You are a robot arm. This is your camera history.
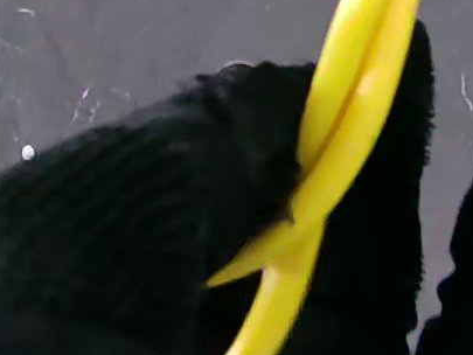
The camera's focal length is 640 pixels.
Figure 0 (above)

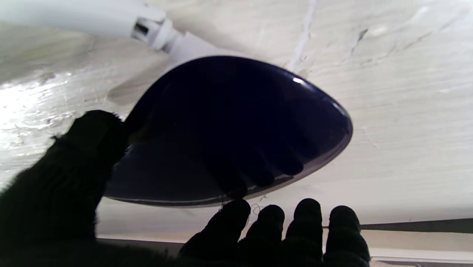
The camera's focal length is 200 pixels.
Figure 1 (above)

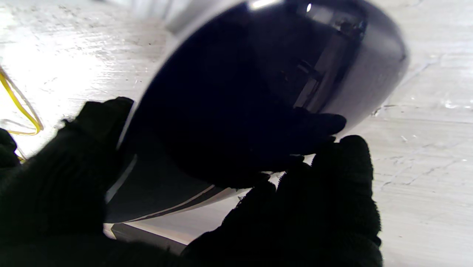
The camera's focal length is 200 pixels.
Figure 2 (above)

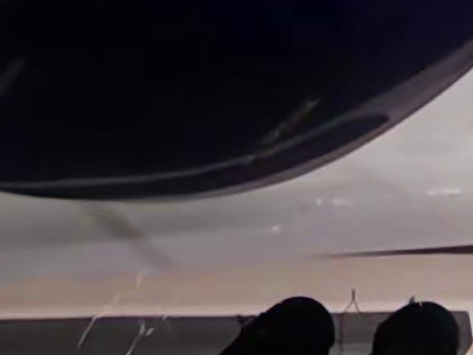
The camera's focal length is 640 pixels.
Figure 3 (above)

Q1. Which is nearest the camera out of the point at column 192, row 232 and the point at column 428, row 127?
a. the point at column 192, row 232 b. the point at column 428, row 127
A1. b

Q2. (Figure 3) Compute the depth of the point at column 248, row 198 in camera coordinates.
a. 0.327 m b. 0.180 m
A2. a

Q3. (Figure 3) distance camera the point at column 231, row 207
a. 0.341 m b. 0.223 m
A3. a

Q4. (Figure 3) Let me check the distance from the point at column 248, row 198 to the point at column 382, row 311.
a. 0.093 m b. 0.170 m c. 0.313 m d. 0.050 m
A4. b

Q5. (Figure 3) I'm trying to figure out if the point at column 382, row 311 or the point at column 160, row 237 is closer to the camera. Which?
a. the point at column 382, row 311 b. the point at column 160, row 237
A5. b

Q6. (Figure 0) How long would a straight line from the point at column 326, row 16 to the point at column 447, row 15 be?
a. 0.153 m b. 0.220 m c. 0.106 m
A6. c

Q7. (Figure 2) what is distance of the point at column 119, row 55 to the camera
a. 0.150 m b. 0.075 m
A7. a

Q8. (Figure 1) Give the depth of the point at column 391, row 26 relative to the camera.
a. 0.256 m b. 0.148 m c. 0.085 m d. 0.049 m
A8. c

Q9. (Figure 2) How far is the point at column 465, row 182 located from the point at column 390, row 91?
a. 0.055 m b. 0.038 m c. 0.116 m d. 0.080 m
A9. c

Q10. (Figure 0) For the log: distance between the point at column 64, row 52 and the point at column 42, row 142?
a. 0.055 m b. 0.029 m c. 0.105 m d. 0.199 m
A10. c

